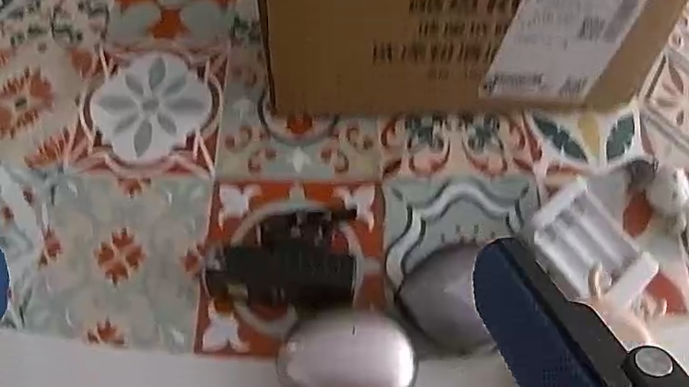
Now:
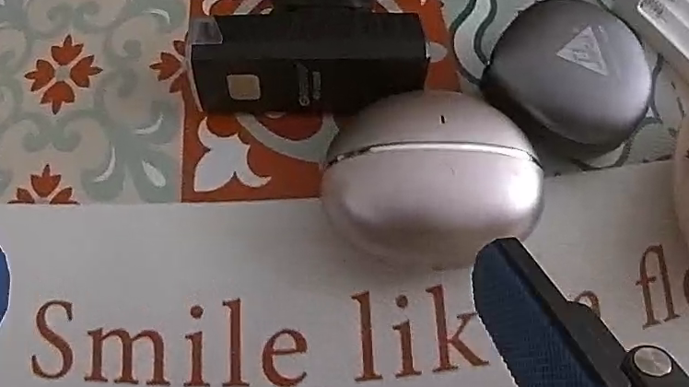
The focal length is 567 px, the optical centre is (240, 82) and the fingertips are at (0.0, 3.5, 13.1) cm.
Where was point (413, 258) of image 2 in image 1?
out of view
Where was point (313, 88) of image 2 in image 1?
[281, 295]
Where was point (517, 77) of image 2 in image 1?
[415, 301]
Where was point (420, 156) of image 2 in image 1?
[335, 353]
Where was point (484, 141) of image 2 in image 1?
[379, 347]
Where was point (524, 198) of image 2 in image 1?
[402, 382]
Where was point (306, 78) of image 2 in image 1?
[276, 292]
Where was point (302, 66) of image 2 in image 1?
[274, 285]
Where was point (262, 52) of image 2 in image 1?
[248, 275]
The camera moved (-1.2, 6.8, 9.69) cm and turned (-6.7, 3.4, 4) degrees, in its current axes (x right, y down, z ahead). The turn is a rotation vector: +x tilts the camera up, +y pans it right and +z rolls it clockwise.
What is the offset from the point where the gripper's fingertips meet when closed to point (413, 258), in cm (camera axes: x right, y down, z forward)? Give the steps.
Match in image 1: out of view, so can't triangulate
Depth by eye ≈ 13.9 cm
Right of the camera ≈ 4.5 cm
Down from the camera ≈ 4.6 cm
Offset = (right, down, depth) − fingertips = (4.5, 4.6, 13.9) − (0.0, 3.5, 13.1) = (4.5, 1.1, 0.8) cm
Between the fingers? maybe
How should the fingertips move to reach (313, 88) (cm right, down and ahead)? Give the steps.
Match in image 1: (281, 295)
Lens distortion: too large to triangulate
Depth by eye ≈ 17.1 cm
Right of the camera = (x − centre x) × depth ÷ focal length = (313 − 240) × 17.1 ÷ 567 = 2.2 cm
Down from the camera = (y − centre y) × depth ÷ focal length = (88 − 82) × 17.1 ÷ 567 = 0.2 cm
Offset = (right, down, depth) − fingertips = (2.2, 0.2, 17.1) − (0.0, 3.5, 13.1) = (2.2, -3.3, 4.0) cm
Between the fingers? no
